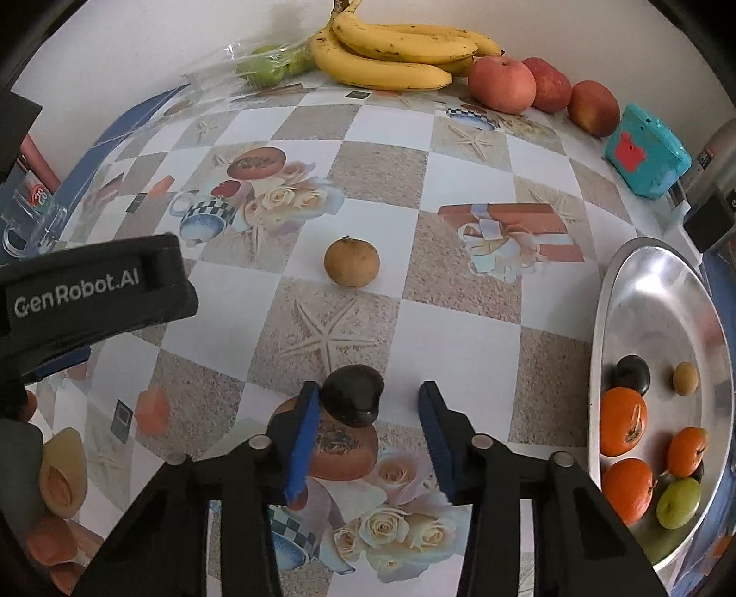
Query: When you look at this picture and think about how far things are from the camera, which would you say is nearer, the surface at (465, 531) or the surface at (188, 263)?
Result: The surface at (465, 531) is closer.
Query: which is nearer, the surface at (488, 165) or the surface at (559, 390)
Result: Looks like the surface at (559, 390).
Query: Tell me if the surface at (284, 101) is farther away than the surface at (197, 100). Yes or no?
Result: no
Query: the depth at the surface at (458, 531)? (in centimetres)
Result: 9.5 cm or so.
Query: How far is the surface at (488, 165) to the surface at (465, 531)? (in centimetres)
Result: The distance is about 23.6 cm.
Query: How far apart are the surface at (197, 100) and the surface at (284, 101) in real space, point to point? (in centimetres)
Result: They're about 18.9 cm apart.
